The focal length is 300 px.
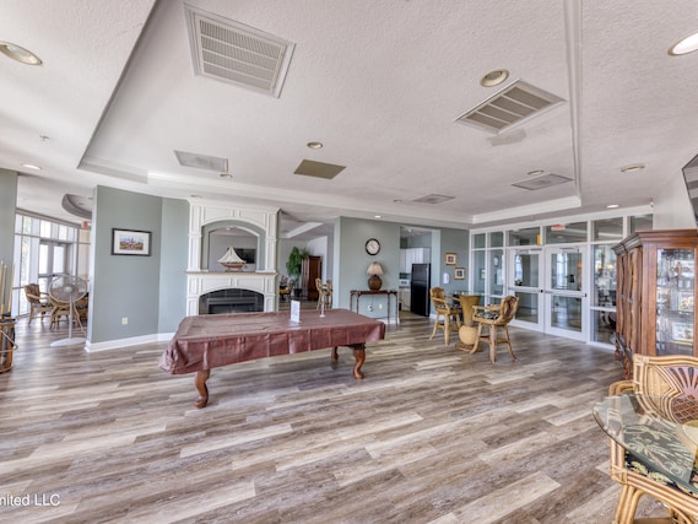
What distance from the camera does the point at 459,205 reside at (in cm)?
615

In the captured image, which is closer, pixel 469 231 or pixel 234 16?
pixel 234 16

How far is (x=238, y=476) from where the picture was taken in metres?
1.90

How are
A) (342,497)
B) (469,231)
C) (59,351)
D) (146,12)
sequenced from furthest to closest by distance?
1. (469,231)
2. (59,351)
3. (342,497)
4. (146,12)

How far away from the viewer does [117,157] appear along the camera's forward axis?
371cm

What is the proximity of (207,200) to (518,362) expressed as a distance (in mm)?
5647

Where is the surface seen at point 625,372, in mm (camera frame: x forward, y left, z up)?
(3762, -3458, -1384)

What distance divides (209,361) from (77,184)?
4.13 meters

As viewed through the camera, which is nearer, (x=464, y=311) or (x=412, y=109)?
(x=412, y=109)

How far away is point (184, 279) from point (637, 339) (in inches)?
253

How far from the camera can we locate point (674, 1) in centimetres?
130

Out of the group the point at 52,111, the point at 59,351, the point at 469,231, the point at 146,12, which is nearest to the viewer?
the point at 146,12

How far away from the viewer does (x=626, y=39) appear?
5.00 ft

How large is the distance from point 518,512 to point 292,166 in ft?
12.7

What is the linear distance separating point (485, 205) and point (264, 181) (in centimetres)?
437

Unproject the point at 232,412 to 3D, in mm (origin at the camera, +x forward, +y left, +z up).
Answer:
(2695, 1072, -1384)

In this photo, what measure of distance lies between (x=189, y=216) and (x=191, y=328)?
295 centimetres

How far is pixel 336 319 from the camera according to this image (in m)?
3.64

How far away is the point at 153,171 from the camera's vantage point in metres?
4.21

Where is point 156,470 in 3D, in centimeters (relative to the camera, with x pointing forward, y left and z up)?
(193, 127, -137)

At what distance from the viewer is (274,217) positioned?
228 inches

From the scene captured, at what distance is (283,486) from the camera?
1.82 metres

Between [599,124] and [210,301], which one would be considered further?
[210,301]
